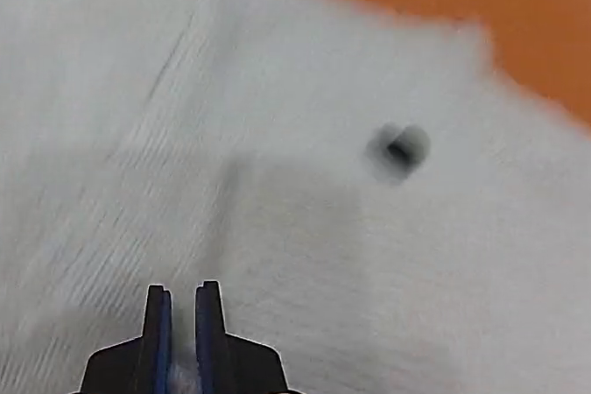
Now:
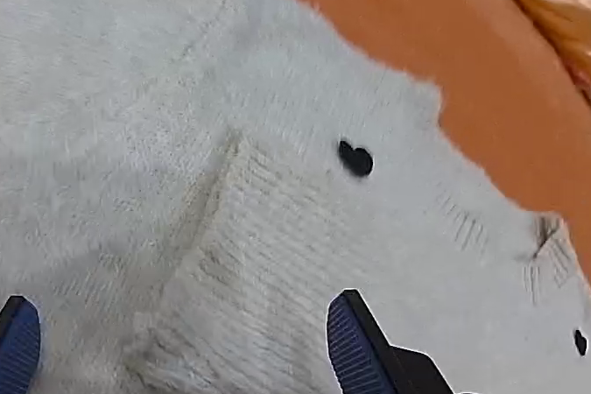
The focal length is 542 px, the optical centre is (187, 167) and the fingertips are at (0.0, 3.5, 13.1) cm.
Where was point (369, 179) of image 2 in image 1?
[422, 168]
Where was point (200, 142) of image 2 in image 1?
[196, 189]
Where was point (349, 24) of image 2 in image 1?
out of view
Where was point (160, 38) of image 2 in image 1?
[122, 80]
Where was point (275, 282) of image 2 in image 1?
[321, 337]
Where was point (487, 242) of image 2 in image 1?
[576, 196]
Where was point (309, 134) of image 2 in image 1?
[334, 135]
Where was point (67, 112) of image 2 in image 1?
[23, 207]
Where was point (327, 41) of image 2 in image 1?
[333, 16]
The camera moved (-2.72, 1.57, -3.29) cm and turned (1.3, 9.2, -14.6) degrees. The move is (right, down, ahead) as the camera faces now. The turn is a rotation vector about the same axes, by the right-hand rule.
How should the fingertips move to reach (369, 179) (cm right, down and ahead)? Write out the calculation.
Same point in image 1: (422, 168)
Lens distortion: too large to triangulate
Estimated depth ≈ 21.3 cm
Right of the camera ≈ 7.4 cm
Down from the camera ≈ 0.5 cm
Offset = (right, down, depth) - fingertips = (7.4, 0.5, 21.3) - (0.0, 3.5, 13.1) = (7.4, -3.0, 8.2) cm
If I closed now, would that point be between the fingertips? no
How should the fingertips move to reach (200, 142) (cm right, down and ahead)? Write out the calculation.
Same point in image 1: (196, 189)
Lens distortion: small
With the camera's turn undone = (196, 189) rotated by (-1.3, -9.2, 14.6) degrees = (102, 192)
Parallax in x = 102 - 200 = -98 px
Pixels from centre = 102 - 187 = -85 px
Depth = (focal length * move right - pixels from centre * move ahead) / parallax = (542 * (-2.72) - (-85) * (-3.29)) / (-98) = (-1474.24 - 279.65) / (-98) = -1753.89 / (-98) = 17.9 cm
Right of the camera = (x - centre x) * depth / focal length = (200 - 187) * 17.9 / 542 = 0.4 cm
Down from the camera = (y - centre y) * depth / focal length = (142 - 167) * 17.9 / 542 = -0.8 cm
Offset = (right, down, depth) - fingertips = (0.4, -0.8, 17.9) - (0.0, 3.5, 13.1) = (0.4, -4.3, 4.8) cm
If I closed now, would that point be between the fingertips? no
